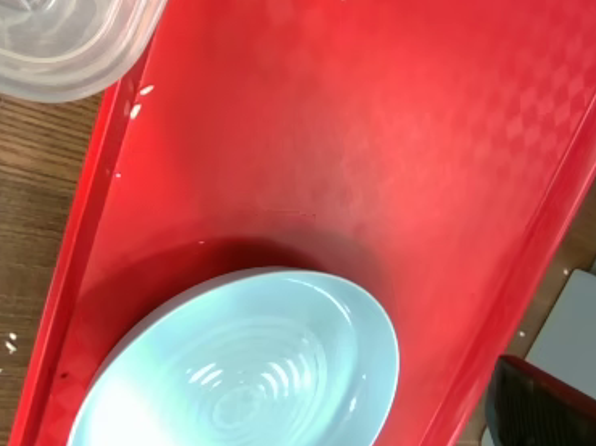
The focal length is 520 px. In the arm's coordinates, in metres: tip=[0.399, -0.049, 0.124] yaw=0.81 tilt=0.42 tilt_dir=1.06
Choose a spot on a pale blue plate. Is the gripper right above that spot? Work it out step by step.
Pale blue plate: at (242, 395)
Going straight down, the gripper lands at: (105, 175)
Error right in the image ~ 0.062 m
Error up in the image ~ -0.134 m
Image right, in the arm's axes = (cos(yaw), sin(yaw)) = (cos(0.81), sin(0.81)) = (0.689, 0.724)
Image up, in the arm's axes = (-sin(yaw), cos(yaw)) = (-0.724, 0.689)
Move = error right * image right + error up * image up = 0.062 * (0.689, 0.724) + (-0.134) * (-0.724, 0.689) = (0.140, -0.047) m
New position = tip + move = (0.399, -0.049) + (0.140, -0.047) = (0.539, -0.096) m
Distance to move = sqrt(0.140**2 + (-0.047)**2) = 0.148 m
Lined up (within 0.02 m)? 0.148 >= 0.02, so no
